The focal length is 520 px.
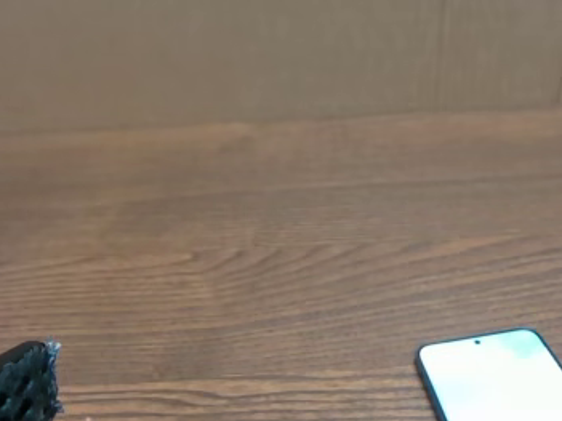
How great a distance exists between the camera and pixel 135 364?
325 millimetres

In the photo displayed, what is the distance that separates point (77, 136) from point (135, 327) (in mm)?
353

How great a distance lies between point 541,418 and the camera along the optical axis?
26.1 centimetres

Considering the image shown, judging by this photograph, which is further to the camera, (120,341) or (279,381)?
(120,341)

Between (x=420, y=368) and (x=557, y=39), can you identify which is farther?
(x=557, y=39)

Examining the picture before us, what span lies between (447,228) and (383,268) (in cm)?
7.3

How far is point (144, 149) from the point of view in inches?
22.92

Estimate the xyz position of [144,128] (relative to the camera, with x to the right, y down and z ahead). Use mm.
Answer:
(-162, -99, 630)

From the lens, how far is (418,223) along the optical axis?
42.2 centimetres

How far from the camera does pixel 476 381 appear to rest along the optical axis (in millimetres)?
282

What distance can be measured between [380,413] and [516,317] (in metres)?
0.12

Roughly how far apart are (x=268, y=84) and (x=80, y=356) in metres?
0.37

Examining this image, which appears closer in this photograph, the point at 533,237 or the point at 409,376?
the point at 409,376

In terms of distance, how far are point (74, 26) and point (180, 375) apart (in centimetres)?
42.8

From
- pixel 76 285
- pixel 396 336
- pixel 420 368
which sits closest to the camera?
pixel 420 368

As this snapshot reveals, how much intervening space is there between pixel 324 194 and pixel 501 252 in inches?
6.36

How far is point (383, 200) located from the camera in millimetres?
454

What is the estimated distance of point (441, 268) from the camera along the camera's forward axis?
0.37 metres

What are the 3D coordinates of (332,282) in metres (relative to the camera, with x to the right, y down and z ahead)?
(0.037, 0.051, 0.370)

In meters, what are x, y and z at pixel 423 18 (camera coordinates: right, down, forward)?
(0.158, -0.212, 0.557)

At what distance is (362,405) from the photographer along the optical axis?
284mm

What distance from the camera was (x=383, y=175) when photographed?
0.49 metres

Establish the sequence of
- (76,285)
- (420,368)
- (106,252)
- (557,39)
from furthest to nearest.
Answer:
(557,39)
(106,252)
(76,285)
(420,368)
